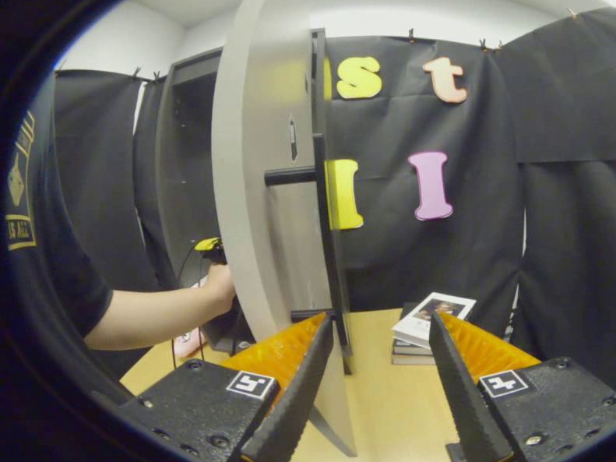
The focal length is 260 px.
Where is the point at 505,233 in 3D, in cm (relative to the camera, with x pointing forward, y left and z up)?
(85.4, -86.8, -2.2)

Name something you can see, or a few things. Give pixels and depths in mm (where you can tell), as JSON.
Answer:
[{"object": "wooden table", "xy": [381, 408], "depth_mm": 440}, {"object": "grey cabinet door", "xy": [257, 167]}]

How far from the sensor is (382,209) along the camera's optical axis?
37.82 inches

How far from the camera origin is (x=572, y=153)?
467 millimetres

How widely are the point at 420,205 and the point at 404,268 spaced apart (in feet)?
1.030

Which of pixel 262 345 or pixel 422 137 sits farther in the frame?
pixel 422 137

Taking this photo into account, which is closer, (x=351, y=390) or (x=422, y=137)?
(x=351, y=390)

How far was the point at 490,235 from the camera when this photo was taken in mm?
876

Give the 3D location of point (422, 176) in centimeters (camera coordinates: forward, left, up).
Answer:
(89.2, -44.8, 24.9)

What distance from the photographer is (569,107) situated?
15.96 inches

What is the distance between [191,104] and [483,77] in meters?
1.181

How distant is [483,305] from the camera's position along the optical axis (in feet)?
3.120

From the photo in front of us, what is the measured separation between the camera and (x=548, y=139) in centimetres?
56.4

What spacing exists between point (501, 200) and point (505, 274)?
0.419 m

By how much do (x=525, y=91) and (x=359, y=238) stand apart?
1060 millimetres

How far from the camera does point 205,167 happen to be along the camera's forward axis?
714mm

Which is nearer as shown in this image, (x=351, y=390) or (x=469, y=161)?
(x=351, y=390)

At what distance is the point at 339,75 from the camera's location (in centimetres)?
88.0
